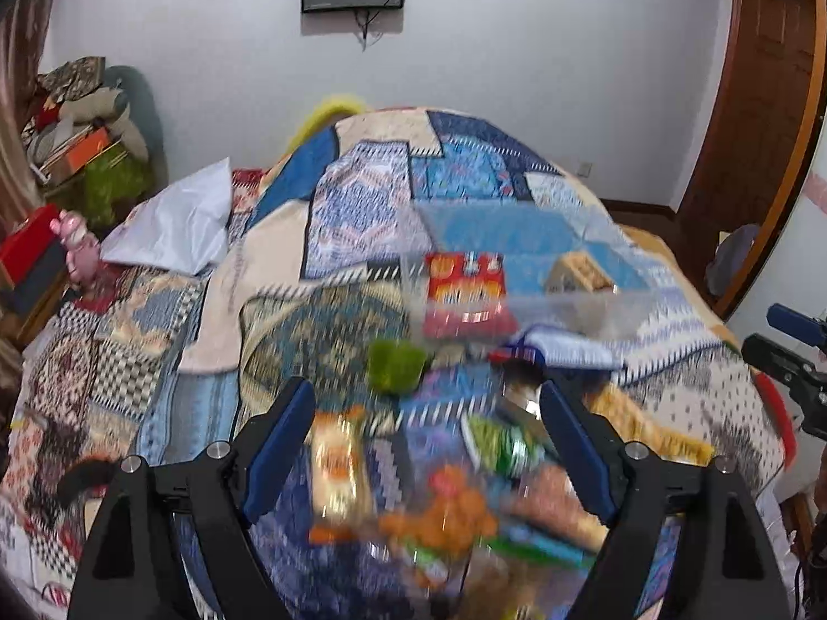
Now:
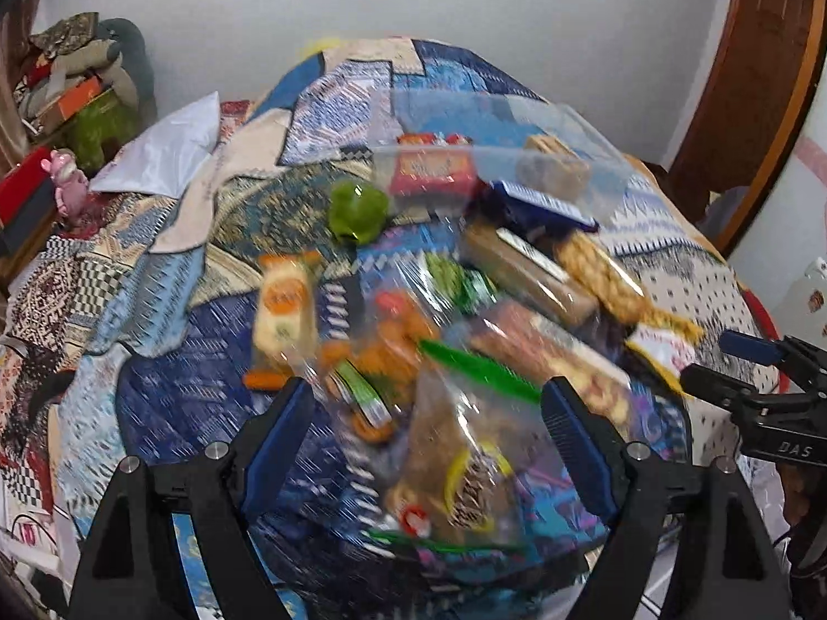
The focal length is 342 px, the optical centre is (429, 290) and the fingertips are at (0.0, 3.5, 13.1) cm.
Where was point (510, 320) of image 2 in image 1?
[547, 488]
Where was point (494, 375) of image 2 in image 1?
[538, 554]
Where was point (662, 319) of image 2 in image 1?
[678, 446]
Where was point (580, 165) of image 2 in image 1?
[609, 289]
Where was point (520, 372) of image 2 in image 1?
[553, 534]
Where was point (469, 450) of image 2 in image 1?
[514, 607]
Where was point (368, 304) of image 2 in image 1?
[416, 464]
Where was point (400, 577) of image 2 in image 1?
out of view
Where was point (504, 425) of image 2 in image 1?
[541, 585]
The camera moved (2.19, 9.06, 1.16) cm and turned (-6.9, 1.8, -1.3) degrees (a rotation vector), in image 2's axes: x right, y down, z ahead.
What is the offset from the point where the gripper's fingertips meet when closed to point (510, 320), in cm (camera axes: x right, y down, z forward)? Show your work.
Match in image 1: (547, 488)
Lens distortion: too large to triangulate
Estimated depth ≈ 19.1 cm
Right of the camera = (x − centre x) × depth ÷ focal length = (510 − 429) × 19.1 ÷ 342 = 4.5 cm
Down from the camera = (y − centre y) × depth ÷ focal length = (320 − 290) × 19.1 ÷ 342 = 1.7 cm
Offset = (right, down, depth) − fingertips = (4.5, 1.7, 19.1) − (0.0, 3.5, 13.1) = (4.5, -1.8, 6.0) cm
Would closing now pinch that exact spot? no
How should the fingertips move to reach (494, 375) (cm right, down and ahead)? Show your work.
Match in image 1: (538, 554)
Lens distortion: too large to triangulate
Estimated depth ≈ 14.5 cm
Right of the camera ≈ 2.9 cm
Down from the camera ≈ 3.7 cm
Offset = (right, down, depth) − fingertips = (2.9, 3.7, 14.5) − (0.0, 3.5, 13.1) = (2.9, 0.2, 1.4) cm
Would closing now pinch that exact spot? maybe
